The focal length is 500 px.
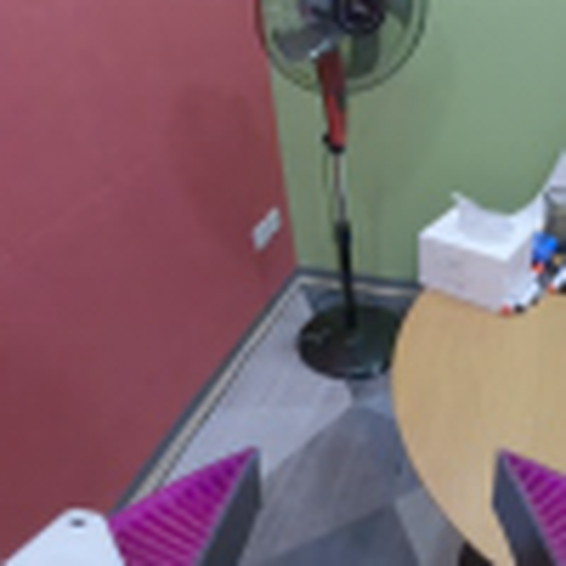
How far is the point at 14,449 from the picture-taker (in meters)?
0.966

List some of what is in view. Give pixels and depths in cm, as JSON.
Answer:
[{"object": "fan", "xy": [336, 19], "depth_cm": 98.8}, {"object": "floor", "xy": [308, 495], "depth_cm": 127.7}]

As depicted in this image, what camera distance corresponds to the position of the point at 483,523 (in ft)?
1.383

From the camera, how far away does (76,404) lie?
1.143 m

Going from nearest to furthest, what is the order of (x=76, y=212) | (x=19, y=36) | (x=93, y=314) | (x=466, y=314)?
(x=466, y=314) → (x=19, y=36) → (x=76, y=212) → (x=93, y=314)

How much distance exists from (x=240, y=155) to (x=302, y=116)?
0.299 meters

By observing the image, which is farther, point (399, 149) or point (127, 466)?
point (399, 149)

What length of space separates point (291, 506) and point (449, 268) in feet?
2.841

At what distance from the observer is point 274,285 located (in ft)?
6.545

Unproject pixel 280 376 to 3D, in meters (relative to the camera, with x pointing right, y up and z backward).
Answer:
(-0.016, -0.321, -1.697)

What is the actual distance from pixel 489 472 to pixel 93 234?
100.7cm

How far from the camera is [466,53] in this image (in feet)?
4.442

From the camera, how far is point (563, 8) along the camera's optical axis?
1.134 metres

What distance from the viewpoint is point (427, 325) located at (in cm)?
69.5

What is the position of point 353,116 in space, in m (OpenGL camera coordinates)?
(0.231, 0.579, -1.638)

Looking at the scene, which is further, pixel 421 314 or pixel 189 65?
pixel 189 65

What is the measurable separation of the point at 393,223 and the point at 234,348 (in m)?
0.744

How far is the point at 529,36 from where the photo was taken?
1.235 metres
